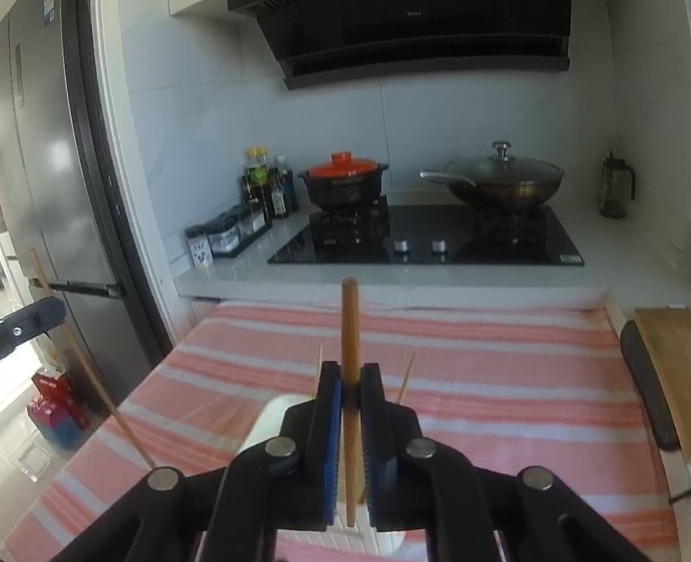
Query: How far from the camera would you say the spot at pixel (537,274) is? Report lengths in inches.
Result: 27.8
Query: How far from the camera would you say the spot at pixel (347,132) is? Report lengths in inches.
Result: 47.8
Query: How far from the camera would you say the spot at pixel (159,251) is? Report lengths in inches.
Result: 35.0
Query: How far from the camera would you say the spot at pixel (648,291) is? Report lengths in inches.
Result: 22.4
